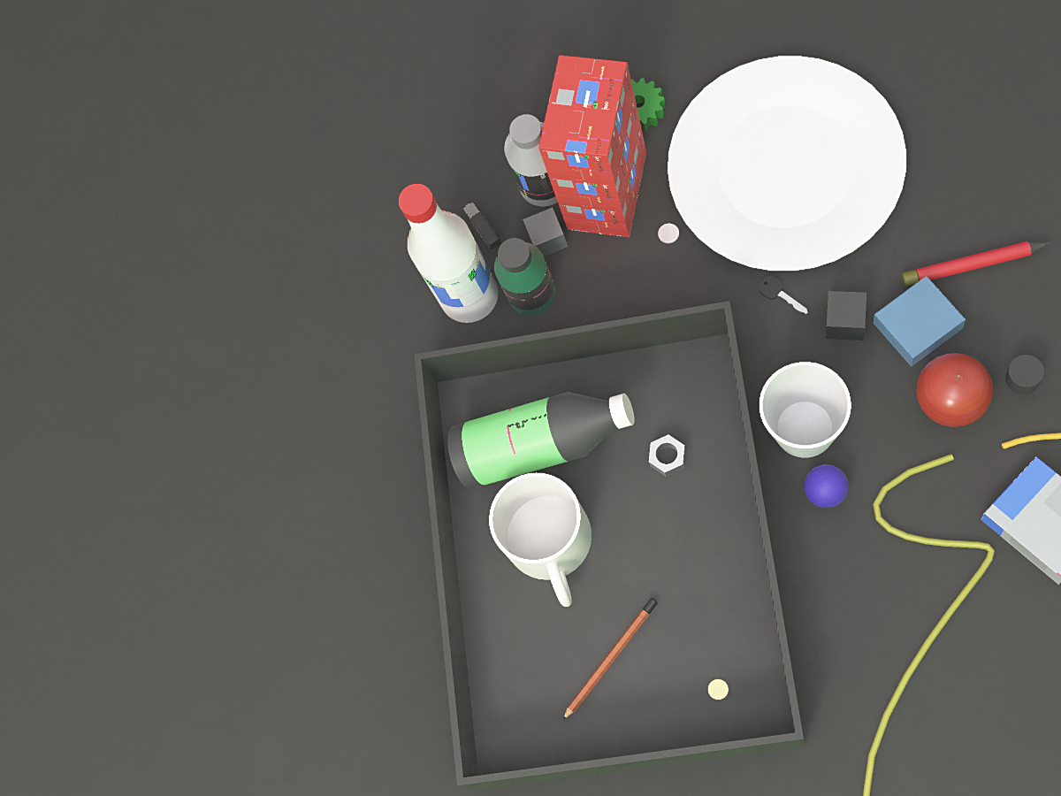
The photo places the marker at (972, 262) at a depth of 1.49 m.
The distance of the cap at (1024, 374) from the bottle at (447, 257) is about 0.54 m.
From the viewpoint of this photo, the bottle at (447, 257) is 1.43 m away.
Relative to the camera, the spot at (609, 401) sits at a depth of 1.44 m.
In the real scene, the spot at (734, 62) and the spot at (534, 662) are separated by 0.64 m, point to point.
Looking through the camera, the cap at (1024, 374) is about 1.44 m away.
